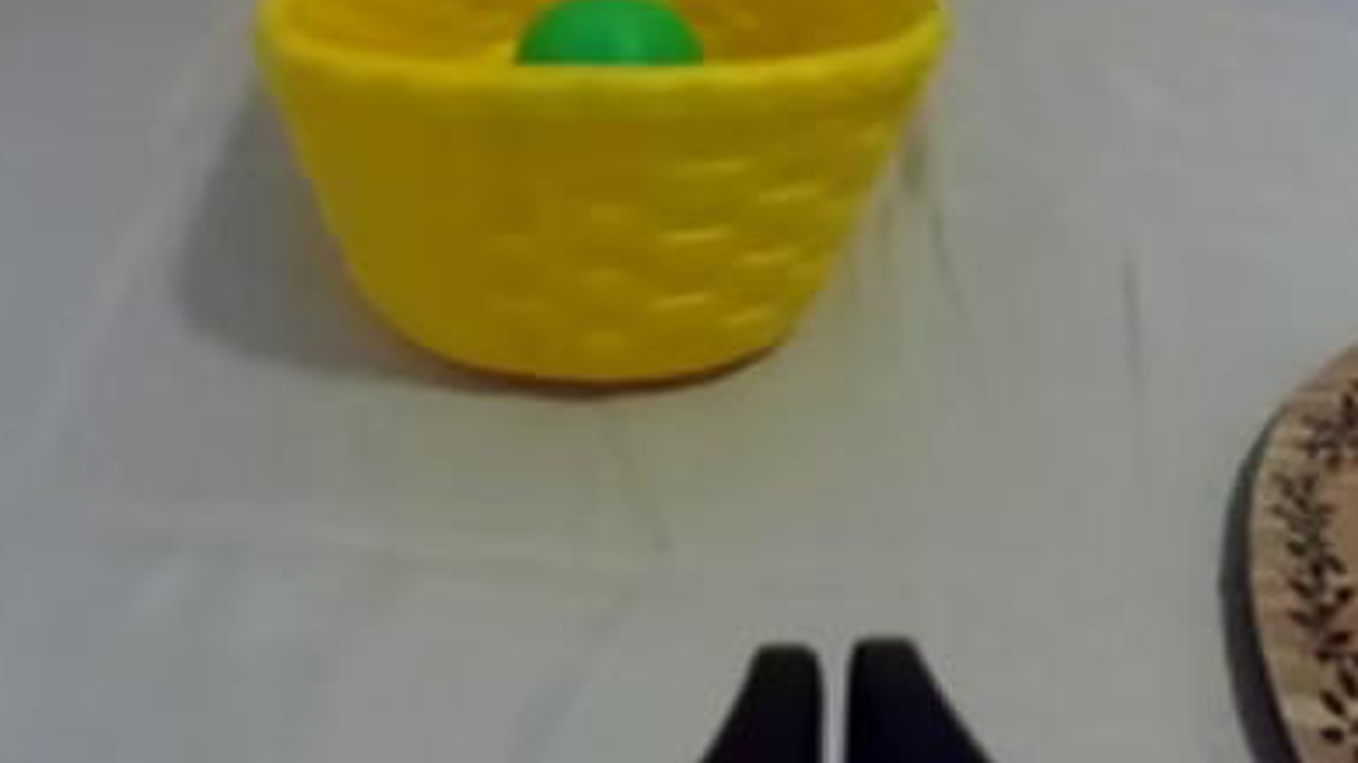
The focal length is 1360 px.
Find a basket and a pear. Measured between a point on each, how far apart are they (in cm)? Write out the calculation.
Basket: at (593, 176), depth ≈ 33.3 cm
Pear: at (610, 26), depth ≈ 43.5 cm
Gap across the image ≈ 7.5 cm
Depth gap = 43.5 − 33.3 = 10.2 cm
Straight-line distance = √(gap across the image² + depth gap²) = √(7.5² + 10.2²) = 12.7 cm
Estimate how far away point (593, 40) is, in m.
0.43
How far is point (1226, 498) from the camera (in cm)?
41.6
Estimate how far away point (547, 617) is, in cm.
35.8
